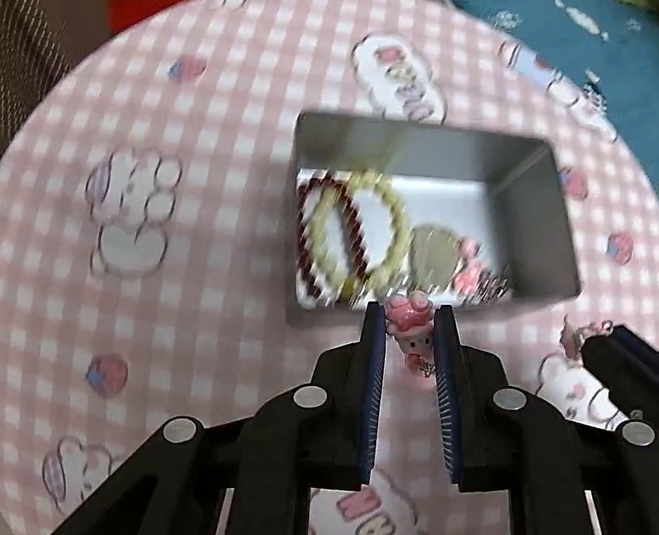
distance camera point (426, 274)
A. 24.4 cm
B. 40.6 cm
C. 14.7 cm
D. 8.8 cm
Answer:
A
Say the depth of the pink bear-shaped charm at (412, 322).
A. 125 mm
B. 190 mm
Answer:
A
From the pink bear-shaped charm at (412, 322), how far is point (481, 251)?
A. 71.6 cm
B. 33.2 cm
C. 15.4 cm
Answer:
C
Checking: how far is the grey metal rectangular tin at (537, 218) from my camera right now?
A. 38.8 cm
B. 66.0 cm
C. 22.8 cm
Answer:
C
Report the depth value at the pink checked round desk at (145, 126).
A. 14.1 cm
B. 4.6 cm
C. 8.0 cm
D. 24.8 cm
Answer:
D
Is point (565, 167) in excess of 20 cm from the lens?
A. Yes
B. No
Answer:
A
